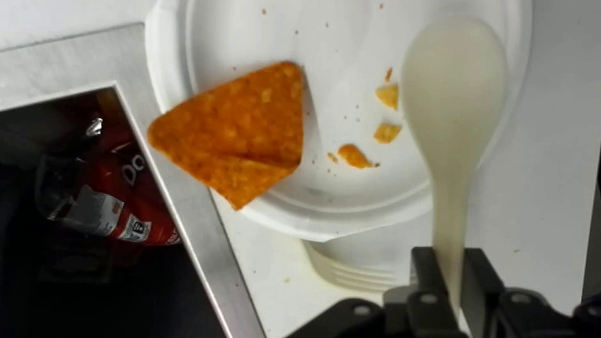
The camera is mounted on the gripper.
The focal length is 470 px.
Check this for me: is the tortilla chip near (228,136) wider than 3cm?
A: No B: Yes
B
If the robot picked up the spoon near (455,64) and carried it over to the tortilla chip near (228,136), would it move up or down in the image?
A: up B: down
B
quick one: in the image, would the tortilla chip near (228,136) go down or up to get to the white plate near (214,39)?
A: up B: down
A
In this image, would the white plate near (214,39) be right or left of the spoon near (455,64)?
A: right B: left
B
Locate the spoon near (455,64) first; is the tortilla chip near (228,136) on its left or right side in the image?
A: left B: right
A
